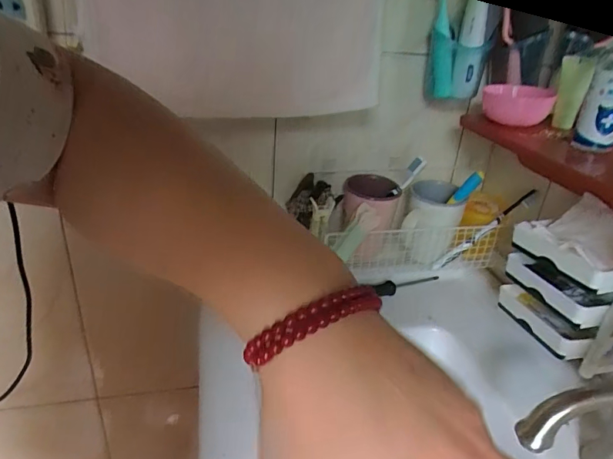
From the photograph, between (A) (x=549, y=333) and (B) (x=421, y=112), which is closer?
(A) (x=549, y=333)

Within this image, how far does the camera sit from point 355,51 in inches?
17.67

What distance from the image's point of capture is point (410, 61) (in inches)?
21.35

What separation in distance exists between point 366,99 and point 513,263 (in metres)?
0.272

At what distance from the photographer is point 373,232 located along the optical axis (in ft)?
1.855

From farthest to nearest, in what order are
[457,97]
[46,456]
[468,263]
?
[46,456], [468,263], [457,97]

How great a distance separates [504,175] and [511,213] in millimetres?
63

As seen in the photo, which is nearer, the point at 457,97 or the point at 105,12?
the point at 105,12

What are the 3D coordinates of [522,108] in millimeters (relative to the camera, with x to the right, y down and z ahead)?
(247, -138, 501)

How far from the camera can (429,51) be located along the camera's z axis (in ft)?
1.805

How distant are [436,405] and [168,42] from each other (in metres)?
0.417

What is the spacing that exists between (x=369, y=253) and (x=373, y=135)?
16.7 cm

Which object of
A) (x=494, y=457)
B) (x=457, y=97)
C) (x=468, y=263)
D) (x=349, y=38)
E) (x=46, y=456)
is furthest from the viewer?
(x=46, y=456)

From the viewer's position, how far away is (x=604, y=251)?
1.527ft

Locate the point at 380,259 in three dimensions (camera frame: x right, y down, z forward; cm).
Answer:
(10.2, 4.2, 60.1)

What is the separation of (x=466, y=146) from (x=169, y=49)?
16.92 inches

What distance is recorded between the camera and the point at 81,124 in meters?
0.249

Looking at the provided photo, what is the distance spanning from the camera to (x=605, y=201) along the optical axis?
1.561 ft

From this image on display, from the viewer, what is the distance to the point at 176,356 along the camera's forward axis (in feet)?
2.438

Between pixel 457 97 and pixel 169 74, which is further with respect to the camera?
pixel 457 97

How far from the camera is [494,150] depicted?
25.61 inches

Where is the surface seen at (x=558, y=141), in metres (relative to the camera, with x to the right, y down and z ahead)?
(0.278, -0.097, 0.482)

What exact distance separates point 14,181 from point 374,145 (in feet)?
1.586
